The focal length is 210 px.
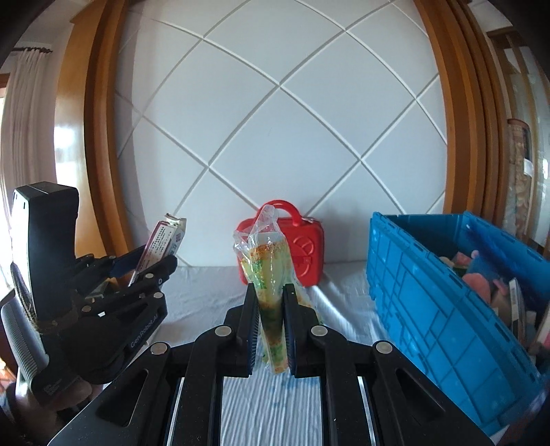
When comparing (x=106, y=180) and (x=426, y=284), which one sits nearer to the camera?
(x=426, y=284)

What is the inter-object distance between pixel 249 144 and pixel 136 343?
2.494 ft

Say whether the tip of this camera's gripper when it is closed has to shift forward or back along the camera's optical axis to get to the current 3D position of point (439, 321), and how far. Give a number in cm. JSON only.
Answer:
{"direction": "forward", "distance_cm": 9.4}

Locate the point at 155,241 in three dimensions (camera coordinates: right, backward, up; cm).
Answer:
(-11.4, -18.8, -0.7)

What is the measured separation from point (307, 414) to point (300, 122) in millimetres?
872

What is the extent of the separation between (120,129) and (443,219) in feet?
4.380

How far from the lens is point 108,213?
742 millimetres

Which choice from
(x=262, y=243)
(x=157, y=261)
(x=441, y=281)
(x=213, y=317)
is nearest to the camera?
(x=262, y=243)

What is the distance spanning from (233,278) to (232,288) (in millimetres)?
68

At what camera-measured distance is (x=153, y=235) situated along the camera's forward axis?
19.1 cm

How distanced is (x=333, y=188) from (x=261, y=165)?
291mm

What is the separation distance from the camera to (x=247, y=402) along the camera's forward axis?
0.348m

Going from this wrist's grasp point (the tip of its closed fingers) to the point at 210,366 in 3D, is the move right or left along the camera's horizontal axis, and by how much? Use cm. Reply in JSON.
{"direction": "left", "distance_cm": 2.1}

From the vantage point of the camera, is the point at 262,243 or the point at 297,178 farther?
the point at 297,178

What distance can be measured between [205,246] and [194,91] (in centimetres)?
66.5

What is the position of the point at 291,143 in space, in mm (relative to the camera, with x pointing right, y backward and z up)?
(77, -732, 335)

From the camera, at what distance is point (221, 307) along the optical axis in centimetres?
66.1

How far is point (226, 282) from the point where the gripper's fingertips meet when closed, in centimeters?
71.5

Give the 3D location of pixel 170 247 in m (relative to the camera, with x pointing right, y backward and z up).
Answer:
(-0.098, -0.191, -0.013)

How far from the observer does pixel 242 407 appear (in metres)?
0.335

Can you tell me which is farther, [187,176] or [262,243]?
[187,176]

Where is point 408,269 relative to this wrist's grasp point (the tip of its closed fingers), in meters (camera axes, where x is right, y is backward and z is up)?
(0.257, -0.205, -0.029)

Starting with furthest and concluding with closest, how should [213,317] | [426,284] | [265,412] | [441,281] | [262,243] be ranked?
[213,317] > [265,412] > [426,284] > [441,281] > [262,243]

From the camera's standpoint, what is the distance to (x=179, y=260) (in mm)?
931

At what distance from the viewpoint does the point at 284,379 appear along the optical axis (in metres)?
0.403

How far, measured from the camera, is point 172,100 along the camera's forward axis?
2.200 feet

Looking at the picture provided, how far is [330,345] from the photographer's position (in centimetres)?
6.7
